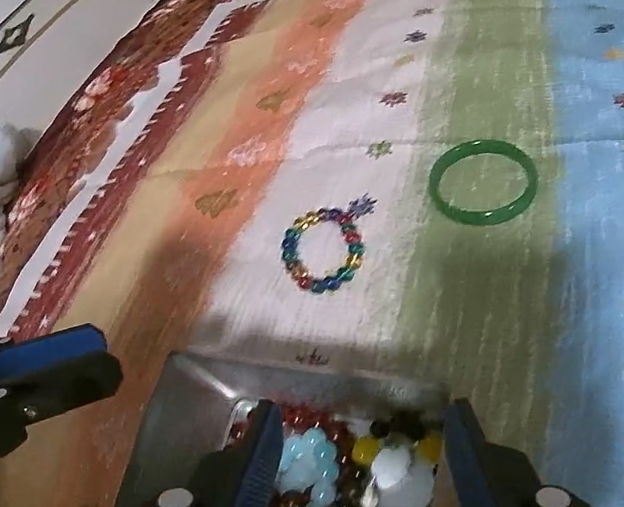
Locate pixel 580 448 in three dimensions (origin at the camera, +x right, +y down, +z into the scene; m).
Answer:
(0.124, 0.089, 0.172)

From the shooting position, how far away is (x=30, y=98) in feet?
2.518

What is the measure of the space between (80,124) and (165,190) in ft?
1.216

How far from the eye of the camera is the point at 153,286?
14.13 inches

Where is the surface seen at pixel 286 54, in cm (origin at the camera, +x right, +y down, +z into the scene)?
(-3.4, -23.5, 50.6)

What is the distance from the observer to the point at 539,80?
12.71 inches

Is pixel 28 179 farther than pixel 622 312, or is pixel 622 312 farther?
pixel 28 179

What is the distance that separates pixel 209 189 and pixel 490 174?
0.791ft

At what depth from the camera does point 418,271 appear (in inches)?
10.57

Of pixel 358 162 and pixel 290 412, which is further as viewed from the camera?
pixel 358 162

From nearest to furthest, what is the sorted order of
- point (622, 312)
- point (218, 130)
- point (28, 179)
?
point (622, 312) → point (218, 130) → point (28, 179)

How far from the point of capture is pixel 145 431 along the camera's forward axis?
0.200 m

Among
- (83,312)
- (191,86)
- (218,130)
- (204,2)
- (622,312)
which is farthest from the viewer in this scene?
(204,2)

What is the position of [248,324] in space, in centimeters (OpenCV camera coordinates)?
(-4.2, 4.6, 29.6)

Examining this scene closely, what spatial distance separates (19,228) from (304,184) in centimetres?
44.1

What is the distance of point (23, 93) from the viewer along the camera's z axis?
75.6cm

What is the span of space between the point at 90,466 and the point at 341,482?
0.194 m

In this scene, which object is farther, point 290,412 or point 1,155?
point 1,155

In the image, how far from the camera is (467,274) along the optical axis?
0.832 ft

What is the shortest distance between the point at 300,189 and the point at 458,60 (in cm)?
18.9

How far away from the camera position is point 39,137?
77.9cm

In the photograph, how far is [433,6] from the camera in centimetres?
45.6

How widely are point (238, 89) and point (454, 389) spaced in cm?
41.3
